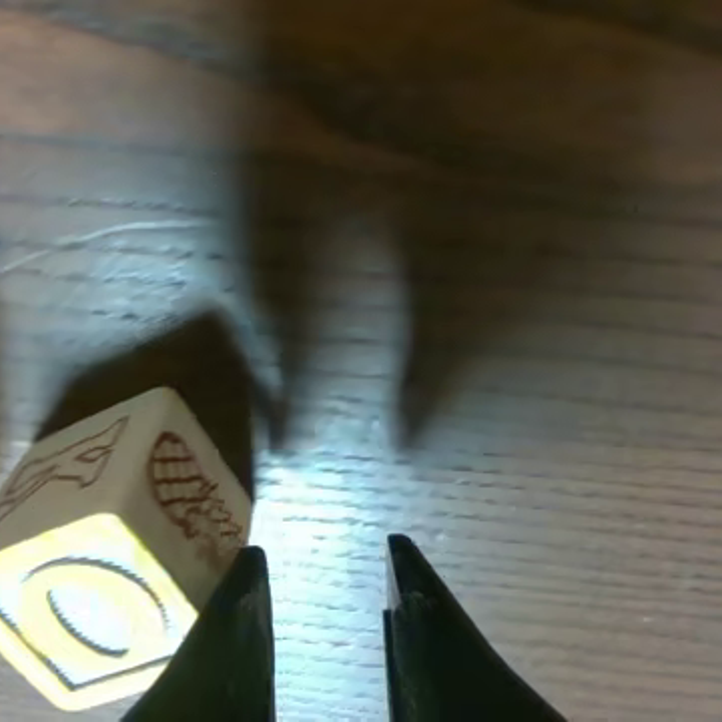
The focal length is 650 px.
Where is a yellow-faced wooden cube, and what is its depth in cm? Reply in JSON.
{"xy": [95, 558], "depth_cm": 8.2}
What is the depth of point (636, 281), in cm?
9.3
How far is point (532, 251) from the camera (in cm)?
9.2
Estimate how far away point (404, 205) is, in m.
0.09
